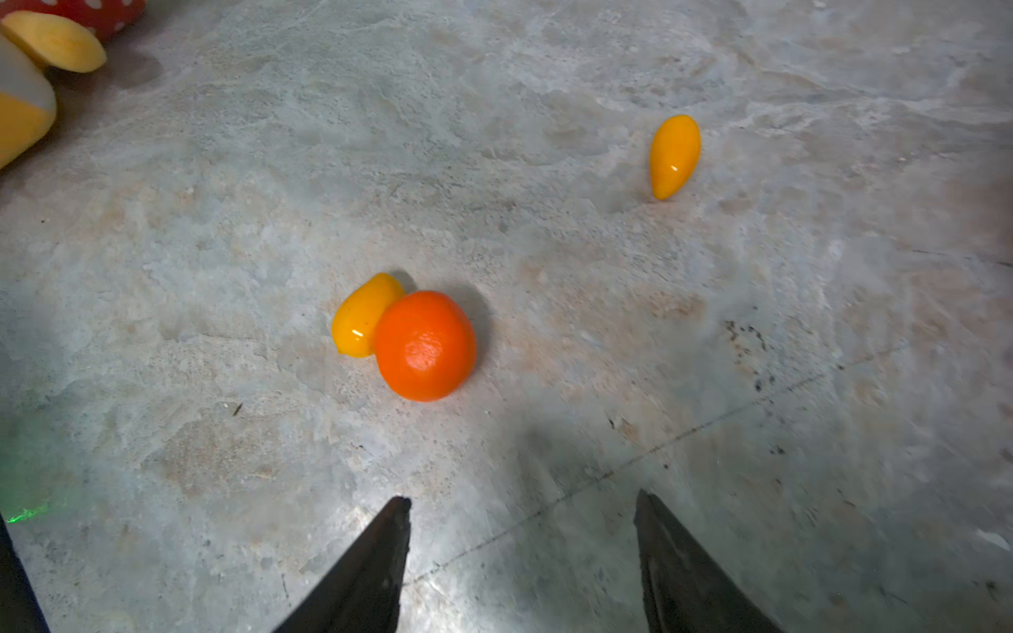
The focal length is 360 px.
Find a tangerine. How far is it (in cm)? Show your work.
Pixel: (423, 344)
Edges: (395, 302), (453, 390)
Size in the image = √((453 - 395)² + (390 - 302)²) = 105 px
Real size ≈ 4.2 cm
Distance = focal length · real size / size in the image = 360 · 4.2 / 105 = 14.4 cm
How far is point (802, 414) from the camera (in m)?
0.154
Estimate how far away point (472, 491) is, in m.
0.152
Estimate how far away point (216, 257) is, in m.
0.194
